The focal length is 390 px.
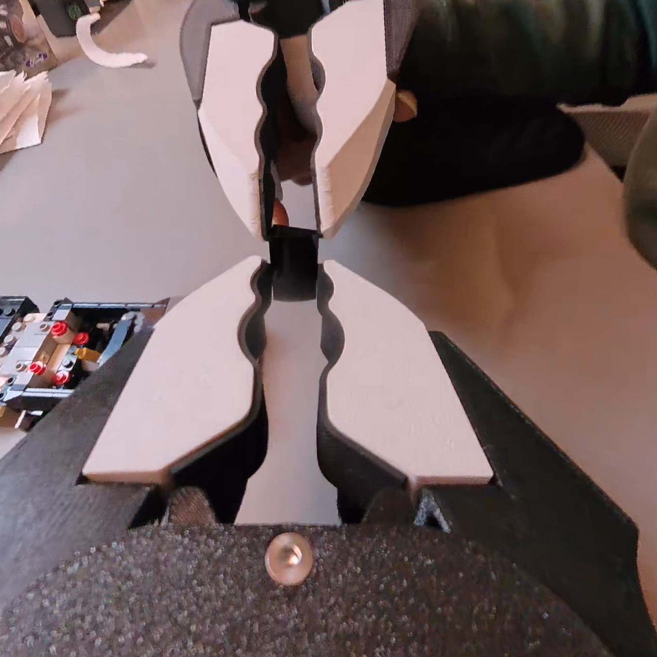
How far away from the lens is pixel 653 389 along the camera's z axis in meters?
0.198

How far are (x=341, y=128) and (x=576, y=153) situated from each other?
0.246 meters

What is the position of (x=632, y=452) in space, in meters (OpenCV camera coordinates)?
(0.128, 0.051, 0.183)

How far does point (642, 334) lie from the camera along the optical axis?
21.3 centimetres

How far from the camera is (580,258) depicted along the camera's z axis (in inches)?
9.55

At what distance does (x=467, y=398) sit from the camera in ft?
0.266

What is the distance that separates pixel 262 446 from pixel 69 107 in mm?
517

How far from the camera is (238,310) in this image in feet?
0.322

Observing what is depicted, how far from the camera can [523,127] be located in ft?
0.933

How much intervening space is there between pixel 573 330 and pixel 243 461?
0.670 ft

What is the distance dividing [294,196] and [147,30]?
0.513 metres

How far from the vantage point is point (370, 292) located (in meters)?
0.109

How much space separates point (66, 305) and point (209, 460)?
0.627ft

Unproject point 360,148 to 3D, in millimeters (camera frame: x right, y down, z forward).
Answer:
(10, -59, 121)

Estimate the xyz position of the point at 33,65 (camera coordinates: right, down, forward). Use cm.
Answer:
(-39.2, -35.0, 44.9)

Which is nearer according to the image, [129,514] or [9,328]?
[129,514]

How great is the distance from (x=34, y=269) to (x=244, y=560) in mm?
299

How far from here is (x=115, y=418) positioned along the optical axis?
0.070 m

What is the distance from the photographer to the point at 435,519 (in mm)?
63
